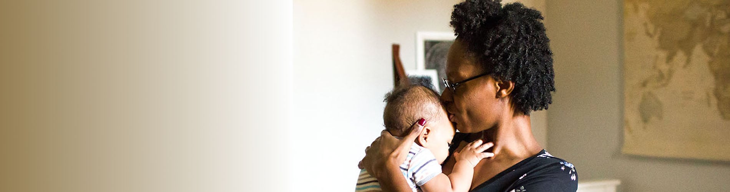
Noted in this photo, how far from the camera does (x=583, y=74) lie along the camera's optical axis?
3.86m

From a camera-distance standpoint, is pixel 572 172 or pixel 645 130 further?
pixel 645 130

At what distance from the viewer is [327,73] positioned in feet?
11.9

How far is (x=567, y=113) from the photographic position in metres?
4.02

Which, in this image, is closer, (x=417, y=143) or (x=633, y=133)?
(x=417, y=143)

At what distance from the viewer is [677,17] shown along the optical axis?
3170mm

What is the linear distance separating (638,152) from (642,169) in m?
0.10

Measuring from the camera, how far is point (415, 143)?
143 cm

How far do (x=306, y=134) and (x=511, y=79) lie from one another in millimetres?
2371

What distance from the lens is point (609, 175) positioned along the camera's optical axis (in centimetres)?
371

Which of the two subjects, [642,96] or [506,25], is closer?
[506,25]

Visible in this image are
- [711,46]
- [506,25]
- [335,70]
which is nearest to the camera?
[506,25]

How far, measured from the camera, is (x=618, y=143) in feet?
11.9

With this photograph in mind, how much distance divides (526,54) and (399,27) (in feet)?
8.55

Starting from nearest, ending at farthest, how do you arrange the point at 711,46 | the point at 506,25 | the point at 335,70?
the point at 506,25 → the point at 711,46 → the point at 335,70

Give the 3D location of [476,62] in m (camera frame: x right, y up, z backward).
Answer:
(0.23, 0.07, -1.29)

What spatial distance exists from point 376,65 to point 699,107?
1739 mm

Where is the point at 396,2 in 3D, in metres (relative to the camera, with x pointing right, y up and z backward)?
(0.19, 0.57, -3.82)

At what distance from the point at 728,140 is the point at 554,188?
2228mm

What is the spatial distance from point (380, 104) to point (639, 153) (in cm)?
148

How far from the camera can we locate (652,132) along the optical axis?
3387mm

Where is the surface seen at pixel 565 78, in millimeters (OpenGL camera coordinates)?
(1275, 111, -3994)

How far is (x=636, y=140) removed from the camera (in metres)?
3.47
